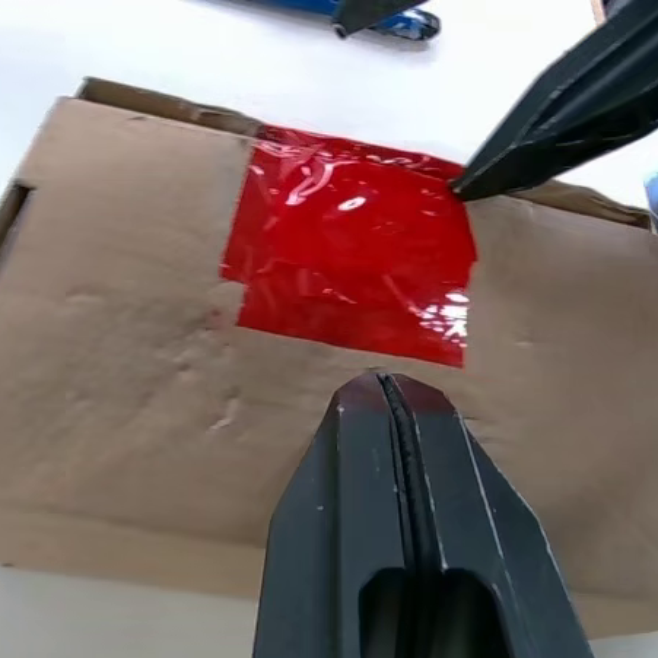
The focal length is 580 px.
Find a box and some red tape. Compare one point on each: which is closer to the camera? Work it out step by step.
Box: at (94, 422), depth ≈ 8.9 cm
Red tape: at (350, 248), depth ≈ 11.6 cm
Compare the depths: 8.9 < 11.6
Closer: box
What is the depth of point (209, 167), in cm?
12.0
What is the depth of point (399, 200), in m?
0.124
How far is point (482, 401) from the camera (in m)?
0.105
